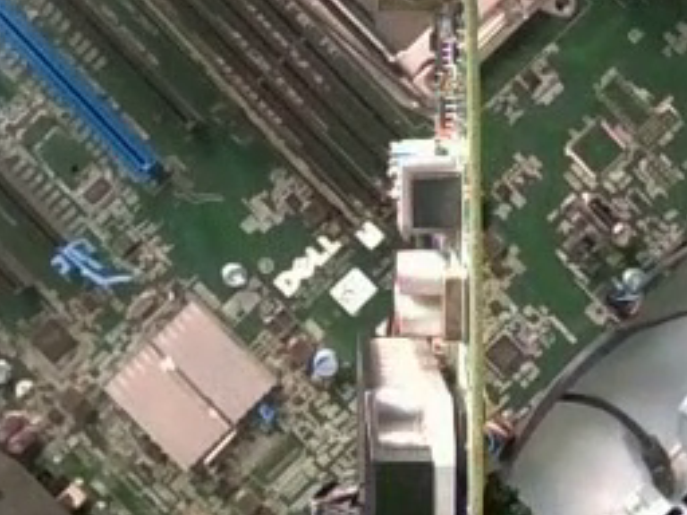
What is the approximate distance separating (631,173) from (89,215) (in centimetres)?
19.1

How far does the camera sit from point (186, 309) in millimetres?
367

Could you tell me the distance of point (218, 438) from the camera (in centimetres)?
36.7

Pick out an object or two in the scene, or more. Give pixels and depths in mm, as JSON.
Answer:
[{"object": "motherboard", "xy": [213, 97], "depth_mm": 367}]

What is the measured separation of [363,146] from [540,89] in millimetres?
66

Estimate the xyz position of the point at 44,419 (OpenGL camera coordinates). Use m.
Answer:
(-0.105, -0.057, -0.375)

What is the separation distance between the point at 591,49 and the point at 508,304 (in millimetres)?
95

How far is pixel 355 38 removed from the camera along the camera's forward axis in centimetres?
36.4

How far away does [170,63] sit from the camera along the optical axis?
367mm

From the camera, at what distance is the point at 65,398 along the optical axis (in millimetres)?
373

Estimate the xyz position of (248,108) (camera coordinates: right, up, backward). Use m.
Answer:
(-0.031, 0.050, -0.351)

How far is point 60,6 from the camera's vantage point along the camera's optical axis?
36.1 centimetres

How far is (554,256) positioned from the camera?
1.222ft

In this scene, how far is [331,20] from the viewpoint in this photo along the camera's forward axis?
36.4 cm

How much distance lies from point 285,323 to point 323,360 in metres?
0.019
